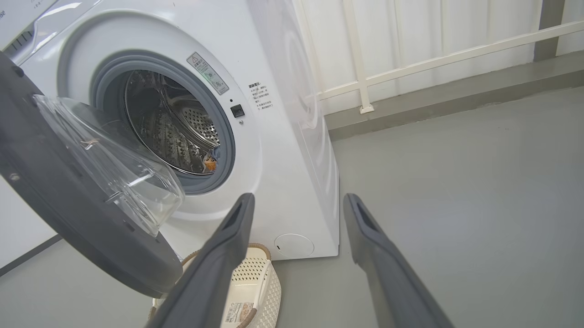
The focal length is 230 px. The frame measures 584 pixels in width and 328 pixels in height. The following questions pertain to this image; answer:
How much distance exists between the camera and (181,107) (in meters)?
0.730

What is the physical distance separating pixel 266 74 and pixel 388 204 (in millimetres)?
536

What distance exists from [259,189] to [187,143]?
42.9 centimetres

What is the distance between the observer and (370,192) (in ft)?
2.447

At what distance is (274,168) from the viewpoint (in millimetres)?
441

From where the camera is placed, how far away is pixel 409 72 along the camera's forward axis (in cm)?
101.0

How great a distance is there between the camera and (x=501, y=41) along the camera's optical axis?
0.905 meters

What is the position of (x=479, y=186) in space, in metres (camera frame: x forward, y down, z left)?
(0.614, 0.069, -0.525)

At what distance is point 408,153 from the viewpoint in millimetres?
849

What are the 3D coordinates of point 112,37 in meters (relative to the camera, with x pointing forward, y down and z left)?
(0.350, -0.201, 0.288)

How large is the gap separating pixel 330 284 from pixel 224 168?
366 mm

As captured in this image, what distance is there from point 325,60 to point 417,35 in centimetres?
40.3

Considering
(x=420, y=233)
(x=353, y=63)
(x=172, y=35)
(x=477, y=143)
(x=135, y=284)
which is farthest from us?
(x=353, y=63)

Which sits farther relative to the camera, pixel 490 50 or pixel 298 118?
pixel 490 50

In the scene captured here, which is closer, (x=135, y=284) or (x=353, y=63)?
(x=135, y=284)

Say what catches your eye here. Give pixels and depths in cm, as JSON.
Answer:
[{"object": "grey ledge", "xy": [456, 93], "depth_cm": 96.8}, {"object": "white railing", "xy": [456, 58], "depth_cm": 95.8}]

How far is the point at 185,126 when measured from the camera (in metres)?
0.769

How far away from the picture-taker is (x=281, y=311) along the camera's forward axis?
1.697 ft
